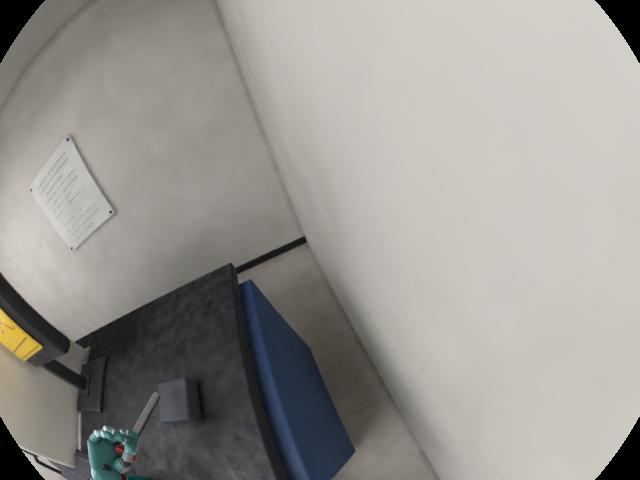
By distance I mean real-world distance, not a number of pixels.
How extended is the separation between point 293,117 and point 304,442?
2.477 feet

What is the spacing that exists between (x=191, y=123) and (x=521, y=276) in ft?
5.20

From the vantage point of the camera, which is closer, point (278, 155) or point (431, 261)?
point (431, 261)

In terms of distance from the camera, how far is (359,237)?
0.37 m

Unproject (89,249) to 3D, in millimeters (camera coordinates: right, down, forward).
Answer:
(-2042, 84, 1178)

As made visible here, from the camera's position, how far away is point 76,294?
1280mm

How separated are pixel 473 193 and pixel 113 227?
2072 millimetres

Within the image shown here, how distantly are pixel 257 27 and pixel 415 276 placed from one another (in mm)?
563

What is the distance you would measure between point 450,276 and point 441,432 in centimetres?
46.9

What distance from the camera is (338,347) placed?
1254mm

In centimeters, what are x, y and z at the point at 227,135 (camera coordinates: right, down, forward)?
(-61.0, -69.0, 125.3)

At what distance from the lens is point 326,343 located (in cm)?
129.3

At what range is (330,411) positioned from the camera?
2.609 ft

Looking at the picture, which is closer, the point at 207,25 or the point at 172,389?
the point at 172,389

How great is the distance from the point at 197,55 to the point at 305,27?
1338 mm

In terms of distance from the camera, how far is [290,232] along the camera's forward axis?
74.92 inches

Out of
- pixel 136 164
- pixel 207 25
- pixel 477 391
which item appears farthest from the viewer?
pixel 136 164

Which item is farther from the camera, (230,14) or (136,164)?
(136,164)

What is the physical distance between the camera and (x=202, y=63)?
90.1 centimetres

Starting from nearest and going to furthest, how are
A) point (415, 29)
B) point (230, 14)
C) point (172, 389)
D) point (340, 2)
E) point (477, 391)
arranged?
point (415, 29), point (340, 2), point (477, 391), point (172, 389), point (230, 14)

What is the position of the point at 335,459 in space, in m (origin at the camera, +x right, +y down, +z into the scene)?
(0.050, 0.703, 0.453)

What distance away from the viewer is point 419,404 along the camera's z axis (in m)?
0.42

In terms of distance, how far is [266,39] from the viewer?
301 millimetres
